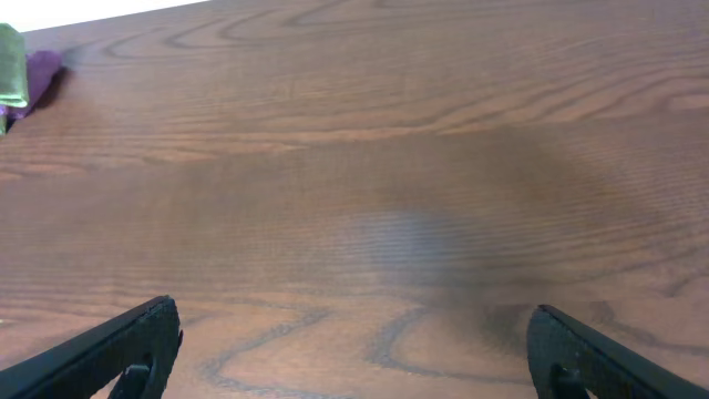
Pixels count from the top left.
I need to know: is the spot at <355, 162> nearer the camera than the spot at <550, 187> is? Write 1 for yes and 0 for no.
0
The spot at <54, 123> and the spot at <659, 124>: which one is nearer to the camera?
the spot at <659, 124>
How far from the camera would you say the spot at <627, 116> is? I need it in millimetres.
348 mm
How much distance lies between the spot at <54, 123> and the spot at <627, 116>, point to point? I need it in millimetres.
698 mm
what is distance of the spot at <350, 171> to the camera
I need it in millimetres.
369 mm
The spot at <355, 162> to the spot at <350, 171>, how far? I need it in millimetres.
12 mm
What distance separates the spot at <476, 306> from the camera? I need it in millimetres.
282 mm
